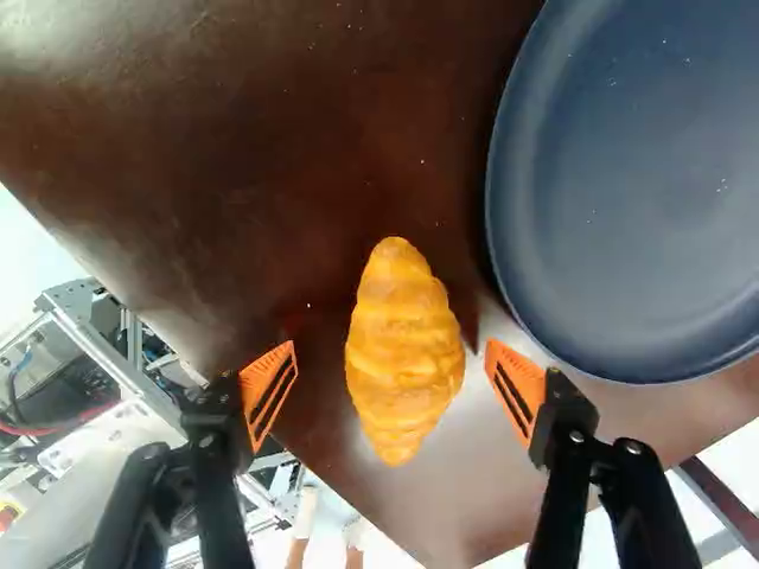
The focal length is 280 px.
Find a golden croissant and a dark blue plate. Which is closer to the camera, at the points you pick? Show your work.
Golden croissant: at (404, 352), depth ≈ 14.1 cm
Dark blue plate: at (623, 200), depth ≈ 16.2 cm
Comparison: 14.1 < 16.2
Answer: golden croissant
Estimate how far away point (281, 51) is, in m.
0.132
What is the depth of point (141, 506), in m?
0.088
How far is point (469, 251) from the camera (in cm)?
16.9
